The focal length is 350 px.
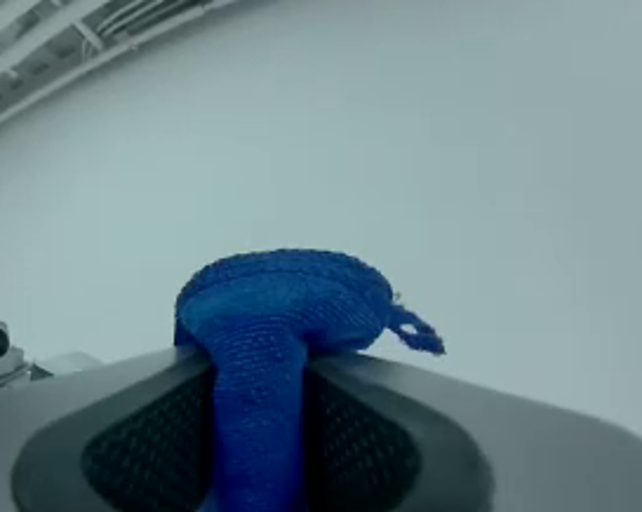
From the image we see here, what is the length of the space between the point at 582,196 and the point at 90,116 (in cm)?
179.1

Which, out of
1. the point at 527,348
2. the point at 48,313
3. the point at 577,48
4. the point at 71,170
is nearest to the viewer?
the point at 527,348

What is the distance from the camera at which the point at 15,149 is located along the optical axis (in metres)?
1.36

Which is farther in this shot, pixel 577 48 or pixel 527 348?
pixel 577 48

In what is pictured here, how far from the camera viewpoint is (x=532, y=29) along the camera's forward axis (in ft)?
3.03

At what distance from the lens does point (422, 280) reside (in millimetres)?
835

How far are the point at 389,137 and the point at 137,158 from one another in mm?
880

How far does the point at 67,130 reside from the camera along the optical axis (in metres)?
1.29

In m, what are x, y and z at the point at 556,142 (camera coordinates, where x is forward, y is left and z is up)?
(0.836, -0.626, 0.267)

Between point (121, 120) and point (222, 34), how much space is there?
55.7cm

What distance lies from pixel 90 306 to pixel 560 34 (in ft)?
5.75

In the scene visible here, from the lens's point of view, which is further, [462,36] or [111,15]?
[111,15]

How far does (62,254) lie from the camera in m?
1.12

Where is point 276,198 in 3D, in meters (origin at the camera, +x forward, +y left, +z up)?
(0.977, 0.124, 0.159)

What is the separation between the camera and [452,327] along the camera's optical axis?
0.79 metres

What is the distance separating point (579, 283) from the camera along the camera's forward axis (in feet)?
2.45

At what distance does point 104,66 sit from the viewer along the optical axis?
1.34 m

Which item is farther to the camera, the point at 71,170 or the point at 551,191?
the point at 71,170

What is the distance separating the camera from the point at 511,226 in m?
0.81

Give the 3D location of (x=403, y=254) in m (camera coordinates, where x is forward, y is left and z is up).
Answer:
(0.859, -0.196, 0.000)

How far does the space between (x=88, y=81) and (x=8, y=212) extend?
0.75m

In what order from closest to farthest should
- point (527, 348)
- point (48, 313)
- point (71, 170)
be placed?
point (527, 348)
point (48, 313)
point (71, 170)

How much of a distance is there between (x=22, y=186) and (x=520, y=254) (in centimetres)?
191.3
